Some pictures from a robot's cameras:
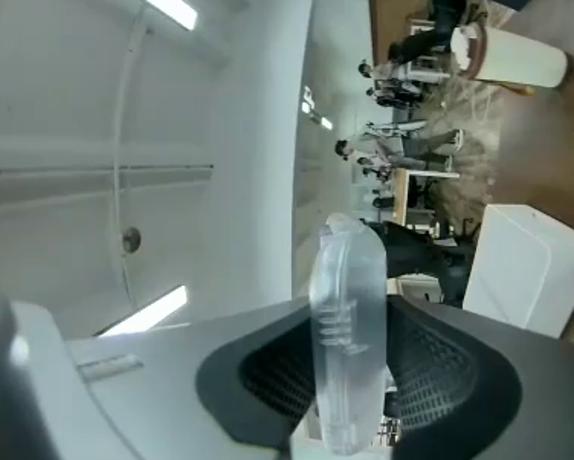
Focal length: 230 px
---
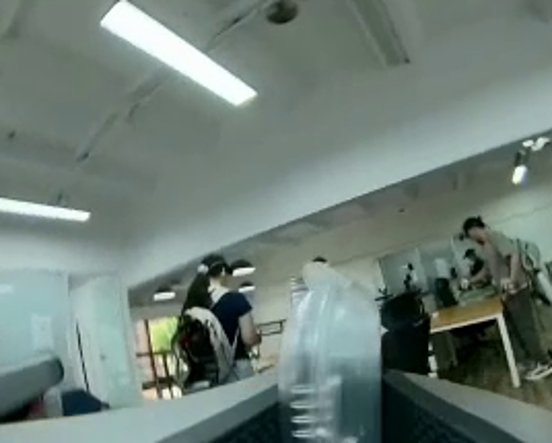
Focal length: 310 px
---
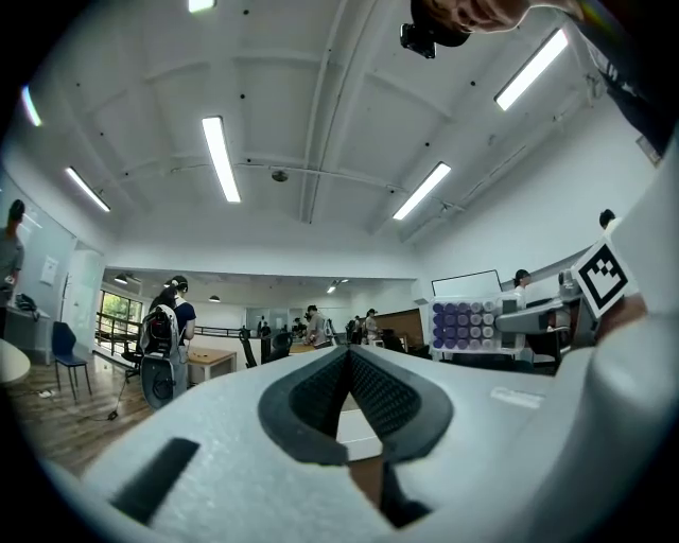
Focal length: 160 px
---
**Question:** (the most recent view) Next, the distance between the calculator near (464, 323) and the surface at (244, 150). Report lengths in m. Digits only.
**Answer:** 2.93

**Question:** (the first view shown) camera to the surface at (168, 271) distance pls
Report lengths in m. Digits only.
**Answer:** 3.07

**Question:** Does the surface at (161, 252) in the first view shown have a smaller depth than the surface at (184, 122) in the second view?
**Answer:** yes

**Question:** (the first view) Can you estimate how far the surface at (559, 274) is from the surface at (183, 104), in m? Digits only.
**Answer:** 3.37

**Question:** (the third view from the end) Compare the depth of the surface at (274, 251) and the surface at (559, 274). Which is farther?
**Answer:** surface at (274, 251)

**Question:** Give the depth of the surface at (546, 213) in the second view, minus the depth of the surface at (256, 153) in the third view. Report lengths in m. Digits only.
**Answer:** 1.85

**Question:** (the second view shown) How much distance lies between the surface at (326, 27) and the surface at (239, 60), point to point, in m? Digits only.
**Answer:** 0.89

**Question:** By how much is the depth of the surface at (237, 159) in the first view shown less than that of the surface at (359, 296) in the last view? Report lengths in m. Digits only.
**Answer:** 2.72

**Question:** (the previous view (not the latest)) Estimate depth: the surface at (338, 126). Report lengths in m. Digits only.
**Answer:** 3.17

